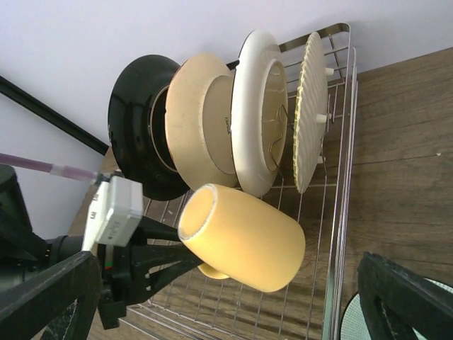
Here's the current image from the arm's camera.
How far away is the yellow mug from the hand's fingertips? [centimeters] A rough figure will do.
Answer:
Distance is 14 cm.
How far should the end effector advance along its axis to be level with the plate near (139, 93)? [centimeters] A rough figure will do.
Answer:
Something like 30 cm.
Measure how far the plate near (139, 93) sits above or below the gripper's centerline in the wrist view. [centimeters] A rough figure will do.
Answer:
Estimate: 1 cm up.
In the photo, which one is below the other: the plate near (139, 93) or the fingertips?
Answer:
In the photo, the fingertips are below the plate near (139, 93).
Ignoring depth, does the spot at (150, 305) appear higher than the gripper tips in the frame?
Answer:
No.
